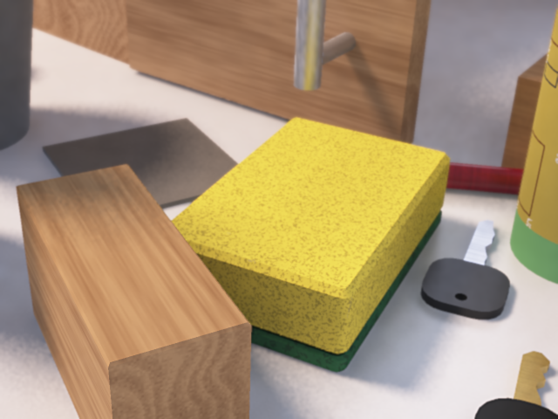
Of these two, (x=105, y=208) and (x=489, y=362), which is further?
(x=489, y=362)

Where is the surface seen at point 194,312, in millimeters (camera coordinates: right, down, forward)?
(-19, 24, 194)

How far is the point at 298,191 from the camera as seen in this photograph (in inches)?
11.00

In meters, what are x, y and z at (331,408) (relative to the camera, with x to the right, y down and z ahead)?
(0.015, 0.055, 0.235)

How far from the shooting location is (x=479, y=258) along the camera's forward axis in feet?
0.973

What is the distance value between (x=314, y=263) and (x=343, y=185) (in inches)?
1.88

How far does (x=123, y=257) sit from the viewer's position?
212 mm

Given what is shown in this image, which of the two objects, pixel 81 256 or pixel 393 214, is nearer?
pixel 81 256

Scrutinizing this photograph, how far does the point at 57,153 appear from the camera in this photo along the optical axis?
1.167ft

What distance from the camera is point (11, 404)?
0.761 ft

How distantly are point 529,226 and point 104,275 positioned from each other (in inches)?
6.09

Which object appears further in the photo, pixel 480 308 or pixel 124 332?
pixel 480 308

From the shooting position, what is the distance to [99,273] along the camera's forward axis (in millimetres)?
206

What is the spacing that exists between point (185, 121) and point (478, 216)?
0.139 meters

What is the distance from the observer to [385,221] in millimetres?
265

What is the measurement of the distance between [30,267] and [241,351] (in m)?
0.086

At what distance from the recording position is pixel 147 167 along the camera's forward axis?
1.141 feet

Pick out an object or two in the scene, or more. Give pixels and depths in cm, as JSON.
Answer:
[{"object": "tile", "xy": [153, 156], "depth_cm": 35.6}, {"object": "key", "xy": [468, 281], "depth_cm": 28.4}]
